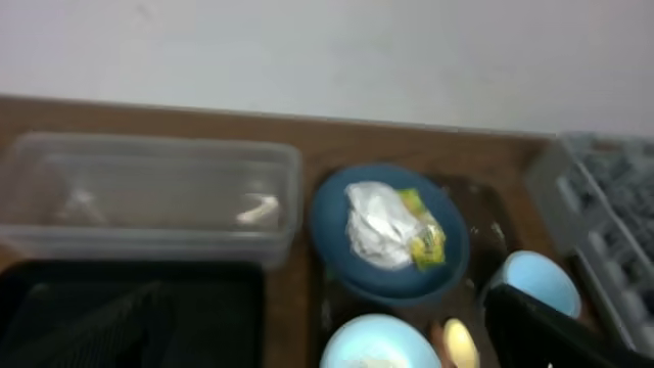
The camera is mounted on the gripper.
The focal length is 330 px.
Query: Teleop check: in the wrist view, should I jog up or down to line up with the black tray at column 204, row 307, and how far (centimeters)? Roughly is fine.
Result: 22 centimetres down.
Query: Does the TCP fall short of the black tray at column 204, row 307 after 10 centimetres along its heading?
Result: Yes.
Query: Work out how far left or right the black tray at column 204, row 307 is from the claw. Answer in centimeters. Roughly is fine.
Result: 14 centimetres left.
